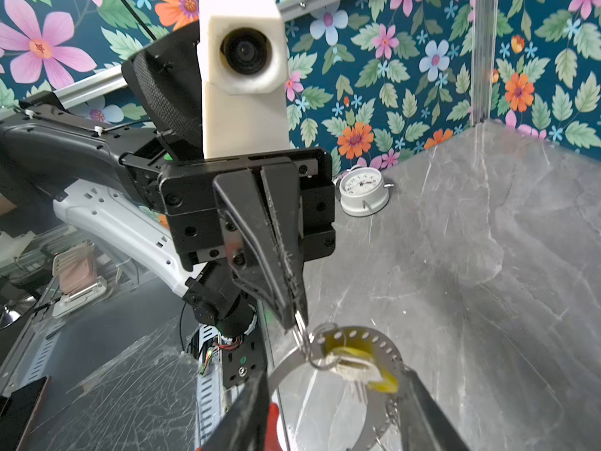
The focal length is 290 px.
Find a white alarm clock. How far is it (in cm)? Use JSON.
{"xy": [364, 189], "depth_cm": 65.0}
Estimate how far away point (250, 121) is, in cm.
15.9
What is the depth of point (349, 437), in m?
0.36
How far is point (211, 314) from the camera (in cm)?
42.9
